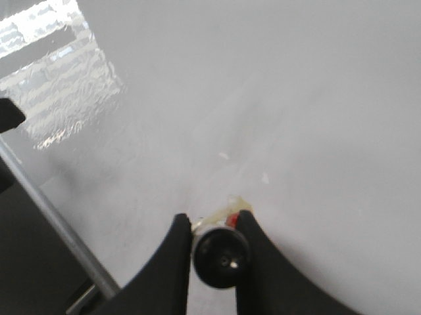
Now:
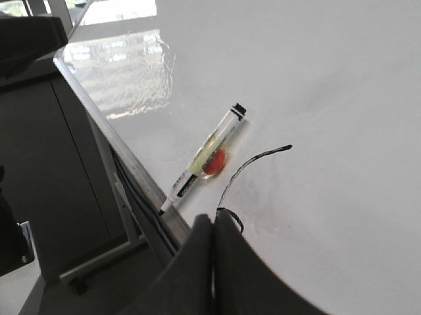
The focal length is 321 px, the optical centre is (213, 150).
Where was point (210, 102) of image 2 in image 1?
[131, 154]
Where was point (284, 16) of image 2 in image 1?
[180, 37]
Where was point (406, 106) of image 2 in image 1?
[337, 145]
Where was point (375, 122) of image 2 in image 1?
[307, 168]
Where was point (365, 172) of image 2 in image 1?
[311, 232]
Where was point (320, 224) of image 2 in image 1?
hidden
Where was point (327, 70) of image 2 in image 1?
[242, 105]
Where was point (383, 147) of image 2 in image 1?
[323, 200]
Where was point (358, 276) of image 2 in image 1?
out of view
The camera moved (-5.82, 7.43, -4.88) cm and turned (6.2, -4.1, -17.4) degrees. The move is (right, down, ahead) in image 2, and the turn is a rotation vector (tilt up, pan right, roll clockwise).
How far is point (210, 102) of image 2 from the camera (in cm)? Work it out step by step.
Match in image 1: (131, 154)
Lens distortion: small
Corrected for the turn = (131, 154) rotated by (-6.2, 4.1, 17.4) degrees = (152, 167)
Shift in y = 167 - 102 = 65 px
Pixels from centre = 167 - 150 = 17 px
Depth = (focal length · move down - pixels from centre · move ahead) / shift = (321 · 7.43 - 17 · (-4.88)) / 65 = (2385.03 - (-82.96)) / 65 = 2467.99 / 65 = 38.0 cm
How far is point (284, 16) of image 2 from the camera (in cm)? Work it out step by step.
Match in image 1: (180, 37)
Lens distortion: small
Corrected for the turn = (180, 37) rotated by (-6.2, 4.1, 17.4) degrees = (232, 73)
Shift in y = 73 - 16 = 57 px
Pixels from centre = 73 - 150 = -77 px
Depth = (focal length · move down - pixels from centre · move ahead) / shift = (321 · 7.43 - (-77) · (-4.88)) / 57 = (2385.03 - 375.76) / 57 = 2009.27 / 57 = 35.3 cm
